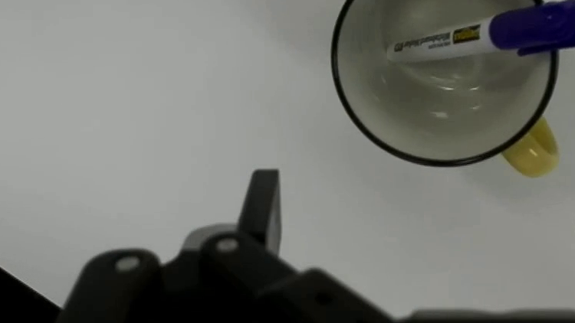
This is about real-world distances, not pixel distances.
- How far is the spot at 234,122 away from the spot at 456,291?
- about 19.2 cm
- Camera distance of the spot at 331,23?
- about 33.5 cm
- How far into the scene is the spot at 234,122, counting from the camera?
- about 39.2 cm
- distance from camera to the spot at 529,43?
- about 20.7 cm
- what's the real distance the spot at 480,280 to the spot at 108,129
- about 29.1 cm
